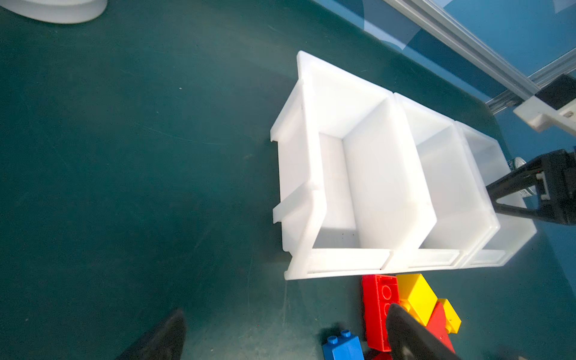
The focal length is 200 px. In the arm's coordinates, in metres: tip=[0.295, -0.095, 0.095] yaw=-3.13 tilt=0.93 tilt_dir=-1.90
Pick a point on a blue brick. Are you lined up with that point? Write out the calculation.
Blue brick: at (343, 348)
Spot straight below the gripper: (240, 298)
Gap right in the image ≈ 0.090 m
Gap up in the image ≈ -0.039 m
Image right, in the arm's axes = (cos(yaw), sin(yaw)) = (cos(-3.13), sin(-3.13)) = (-1.000, -0.012)
Image up, in the arm's axes = (-sin(yaw), cos(yaw)) = (0.012, -1.000)
Move = gap right × image right + gap up × image up = 0.090 × (-1.000, -0.012) + (-0.039) × (0.012, -1.000) = (-0.090, 0.038) m
Goal = tip + move = (0.295, -0.095) + (-0.090, 0.038) = (0.205, -0.057) m
Length of the move = √((-0.090)² + 0.038²) = 0.098 m
Lined up (within 0.02 m)? 0.098 ≥ 0.02, so no
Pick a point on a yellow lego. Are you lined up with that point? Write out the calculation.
Yellow lego: at (453, 320)
Spot straight below the gripper: (240, 298)
Gap right in the image ≈ 0.243 m
Gap up in the image ≈ -0.029 m
Image right, in the arm's axes = (cos(yaw), sin(yaw)) = (cos(-3.13), sin(-3.13)) = (-1.000, -0.012)
Image up, in the arm's axes = (-sin(yaw), cos(yaw)) = (0.012, -1.000)
Move = gap right × image right + gap up × image up = 0.243 × (-1.000, -0.012) + (-0.029) × (0.012, -1.000) = (-0.243, 0.026) m
Goal = tip + move = (0.295, -0.095) + (-0.243, 0.026) = (0.052, -0.069) m
Length of the move = √((-0.243)² + 0.026²) = 0.244 m
Lined up (within 0.02 m)? 0.244 ≥ 0.02, so no
